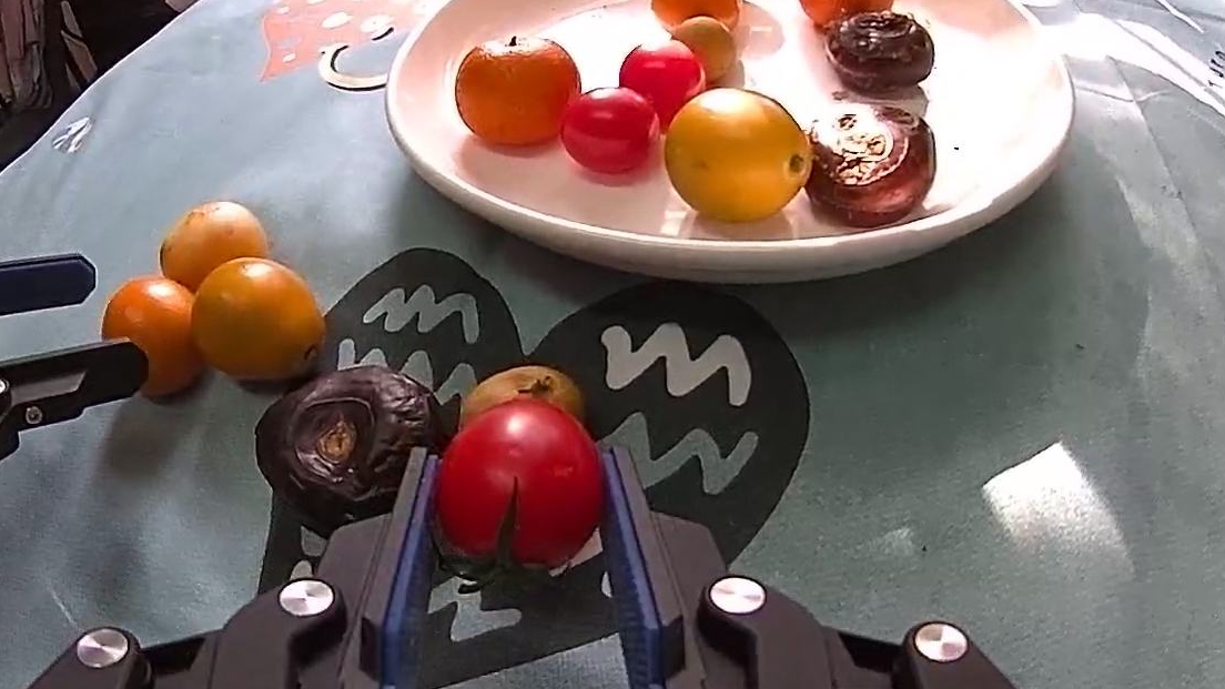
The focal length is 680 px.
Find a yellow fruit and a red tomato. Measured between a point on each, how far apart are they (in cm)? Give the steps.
Yellow fruit: at (737, 150), depth ≈ 16.7 cm
Red tomato: at (533, 451), depth ≈ 10.7 cm
Difference across the image ≈ 8.2 cm
Depth difference = 16.7 - 10.7 = 6.0 cm
Total distance = √(difference across the image² + depth difference²) = √(8.2² + 6.0²) = 10.2 cm
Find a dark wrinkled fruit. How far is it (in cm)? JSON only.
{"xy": [336, 441], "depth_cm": 15.6}
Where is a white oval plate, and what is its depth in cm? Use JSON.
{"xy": [995, 100], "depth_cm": 19.9}
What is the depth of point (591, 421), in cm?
16.8
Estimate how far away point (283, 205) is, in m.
0.259
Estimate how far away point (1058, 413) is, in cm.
12.8
